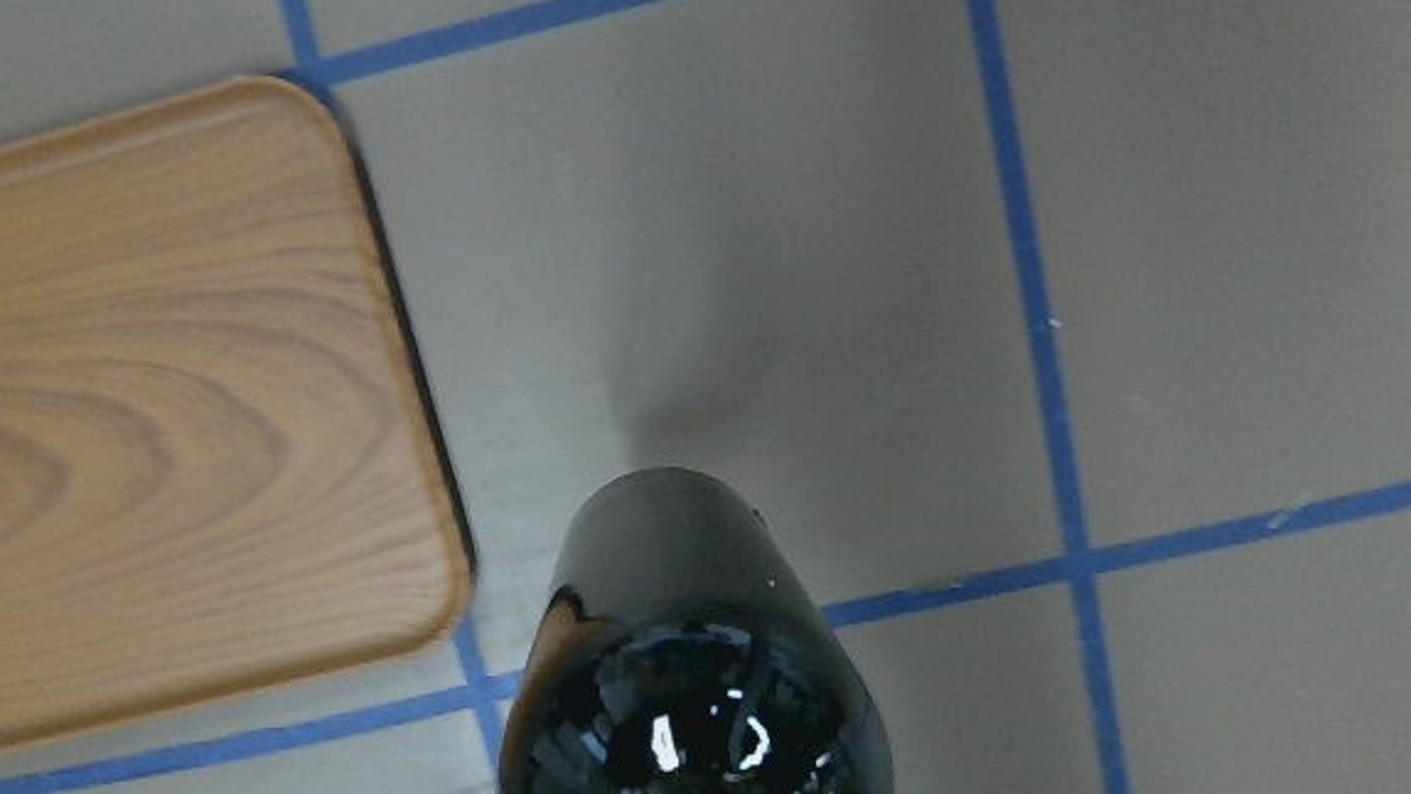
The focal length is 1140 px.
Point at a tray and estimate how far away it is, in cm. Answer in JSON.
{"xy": [87, 448], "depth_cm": 45.1}
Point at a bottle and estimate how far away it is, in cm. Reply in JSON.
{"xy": [687, 719], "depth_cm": 19.1}
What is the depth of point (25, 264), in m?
0.439
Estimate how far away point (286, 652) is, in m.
0.462
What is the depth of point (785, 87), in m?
0.414
